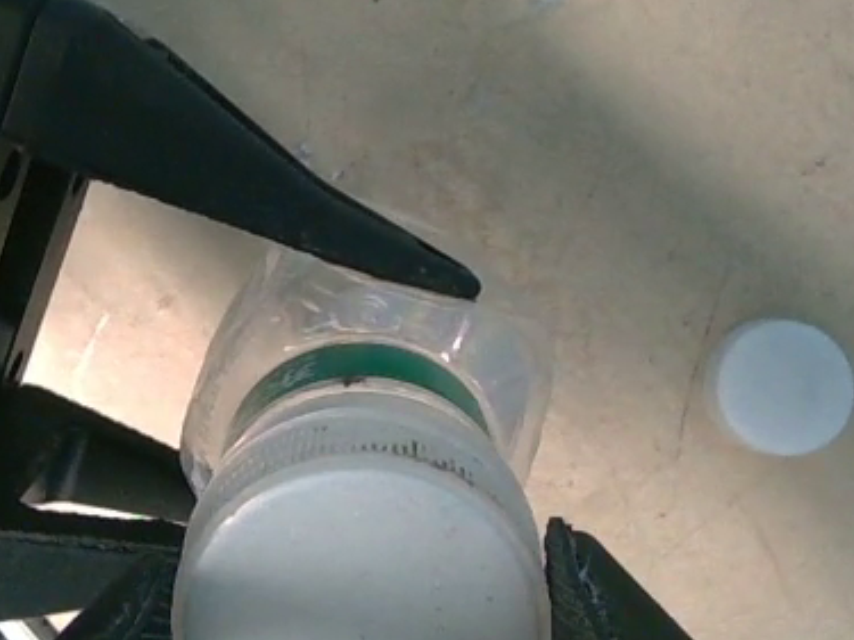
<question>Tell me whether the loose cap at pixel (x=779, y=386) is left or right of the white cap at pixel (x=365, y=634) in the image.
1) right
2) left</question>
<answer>1</answer>
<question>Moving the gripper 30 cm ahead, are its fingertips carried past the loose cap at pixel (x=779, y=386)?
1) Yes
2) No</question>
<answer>1</answer>
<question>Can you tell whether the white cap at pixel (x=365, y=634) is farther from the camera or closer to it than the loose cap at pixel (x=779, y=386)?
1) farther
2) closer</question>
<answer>2</answer>
